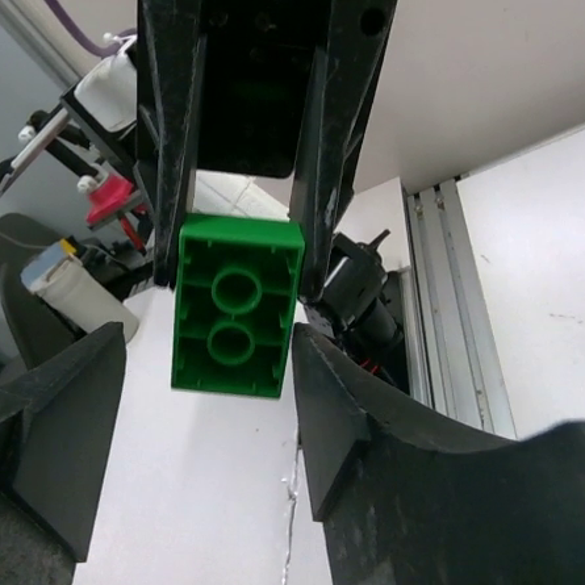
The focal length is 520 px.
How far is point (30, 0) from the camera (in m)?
0.658
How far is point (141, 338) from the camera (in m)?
0.934
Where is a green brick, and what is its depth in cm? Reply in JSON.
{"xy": [239, 263], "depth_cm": 13.5}
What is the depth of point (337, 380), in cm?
9.7
